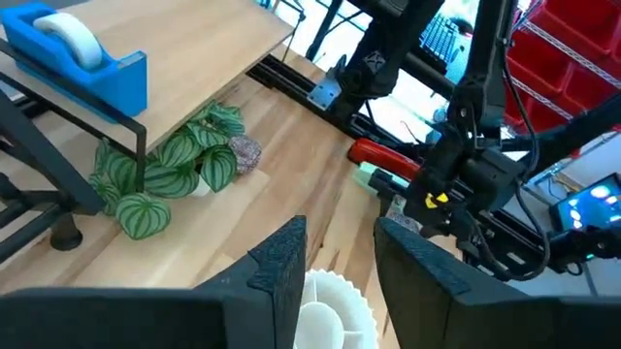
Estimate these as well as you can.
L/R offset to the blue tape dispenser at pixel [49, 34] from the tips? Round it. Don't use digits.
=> Left twenty-four centimetres
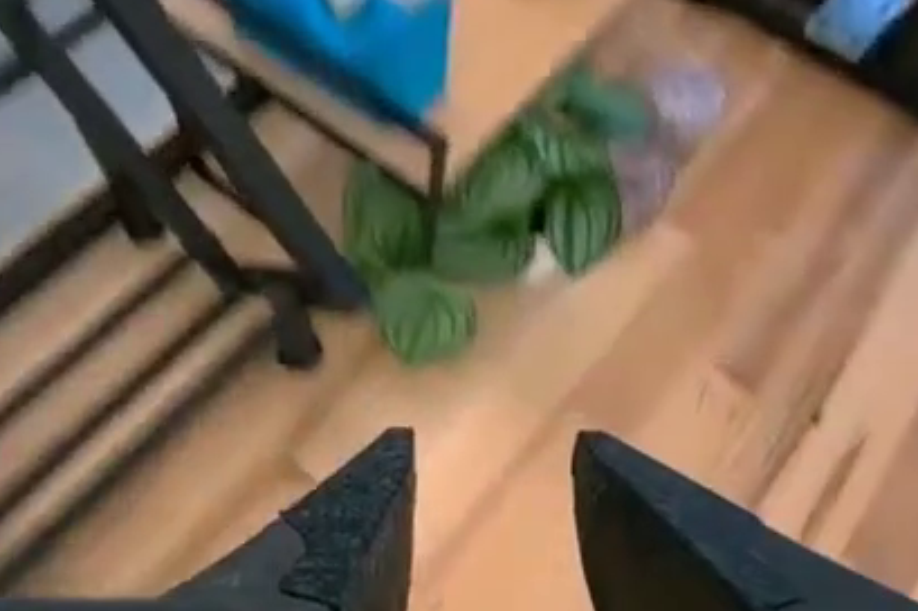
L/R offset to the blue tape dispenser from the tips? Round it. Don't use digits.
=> Left four centimetres
